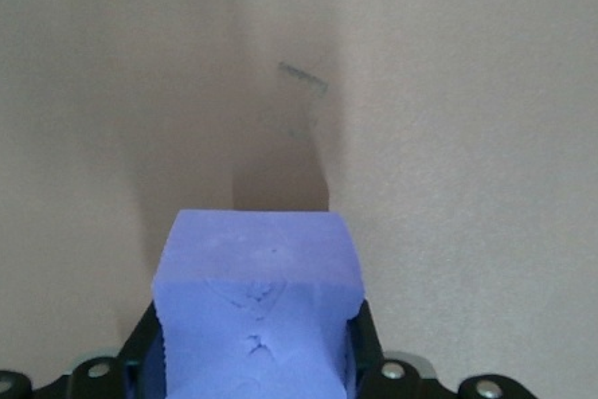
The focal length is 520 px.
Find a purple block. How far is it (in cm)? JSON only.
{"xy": [258, 293], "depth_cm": 13.7}
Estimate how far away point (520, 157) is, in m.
0.198
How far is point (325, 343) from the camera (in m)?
0.141
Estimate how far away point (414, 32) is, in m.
0.189
